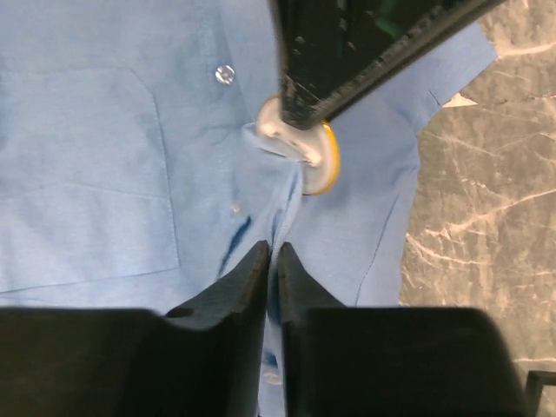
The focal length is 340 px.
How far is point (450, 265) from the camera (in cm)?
26.1
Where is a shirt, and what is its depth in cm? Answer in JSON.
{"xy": [96, 148], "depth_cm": 20.8}
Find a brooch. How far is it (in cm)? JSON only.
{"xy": [329, 168], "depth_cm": 13.0}
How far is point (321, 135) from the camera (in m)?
0.12
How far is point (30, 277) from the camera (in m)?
0.20
